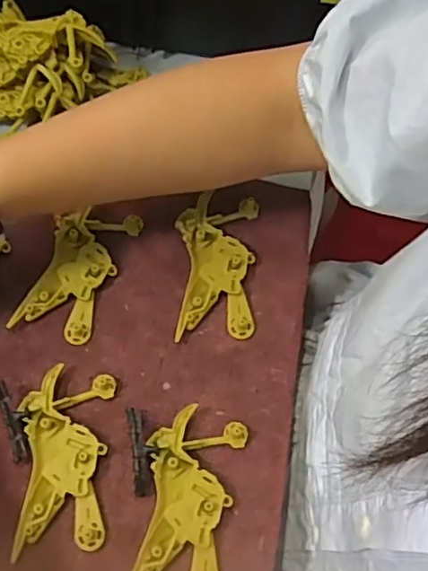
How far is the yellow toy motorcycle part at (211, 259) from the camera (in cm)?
39.2
